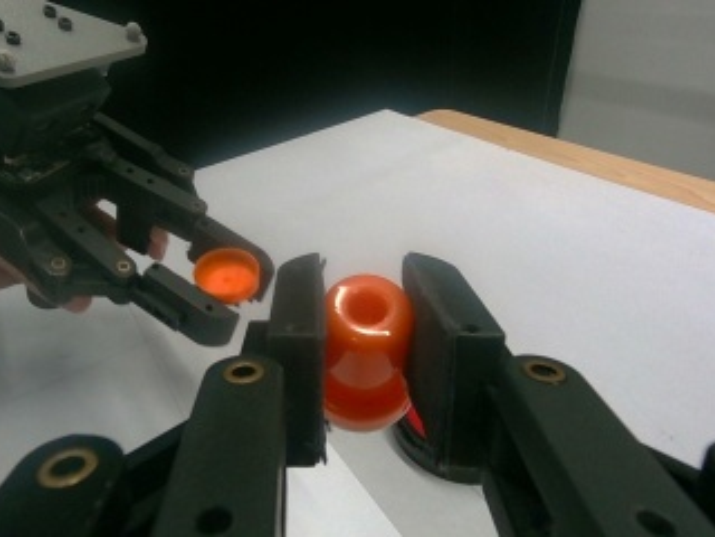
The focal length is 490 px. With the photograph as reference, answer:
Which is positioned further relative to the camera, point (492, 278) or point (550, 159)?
point (550, 159)

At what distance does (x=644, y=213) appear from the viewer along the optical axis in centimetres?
38.8

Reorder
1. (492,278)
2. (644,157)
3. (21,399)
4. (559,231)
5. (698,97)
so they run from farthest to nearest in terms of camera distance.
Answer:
(644,157) > (698,97) > (559,231) > (492,278) > (21,399)

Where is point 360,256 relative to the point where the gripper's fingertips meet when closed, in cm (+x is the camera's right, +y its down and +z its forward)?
(0.2, -1.6, 25.1)

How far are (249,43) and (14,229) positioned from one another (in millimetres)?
632

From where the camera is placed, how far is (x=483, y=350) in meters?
0.07

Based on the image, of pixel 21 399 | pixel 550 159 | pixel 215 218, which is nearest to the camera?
pixel 21 399

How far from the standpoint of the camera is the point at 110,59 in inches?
6.49

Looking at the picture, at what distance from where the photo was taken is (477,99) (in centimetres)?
116.8

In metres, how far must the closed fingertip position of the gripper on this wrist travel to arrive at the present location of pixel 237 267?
0.10

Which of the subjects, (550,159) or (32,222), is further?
(550,159)

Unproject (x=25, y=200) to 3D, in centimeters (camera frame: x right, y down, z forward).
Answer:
(-12.7, -2.6, 17.5)

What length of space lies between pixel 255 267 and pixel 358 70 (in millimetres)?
776

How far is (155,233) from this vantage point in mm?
222

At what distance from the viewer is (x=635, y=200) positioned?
0.40m

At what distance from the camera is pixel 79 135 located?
0.19 m

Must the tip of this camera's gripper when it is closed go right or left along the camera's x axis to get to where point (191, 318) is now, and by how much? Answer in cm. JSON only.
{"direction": "left", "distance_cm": 6.3}

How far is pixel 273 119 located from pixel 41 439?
64.9 centimetres

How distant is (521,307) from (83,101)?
25.7cm

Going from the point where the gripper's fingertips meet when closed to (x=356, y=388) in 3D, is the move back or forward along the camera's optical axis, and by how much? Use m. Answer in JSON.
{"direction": "back", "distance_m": 0.019}

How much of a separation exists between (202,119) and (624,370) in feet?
2.08

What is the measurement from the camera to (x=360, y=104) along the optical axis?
0.92m

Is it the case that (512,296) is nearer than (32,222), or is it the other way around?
(32,222)

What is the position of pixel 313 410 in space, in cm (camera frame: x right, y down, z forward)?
(-0.7, 2.2, 7.4)

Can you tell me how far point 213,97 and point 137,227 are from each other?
21.37 inches

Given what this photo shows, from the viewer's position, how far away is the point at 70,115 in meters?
0.17

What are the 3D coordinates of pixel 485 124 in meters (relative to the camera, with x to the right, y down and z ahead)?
(0.159, -0.180, 0.619)
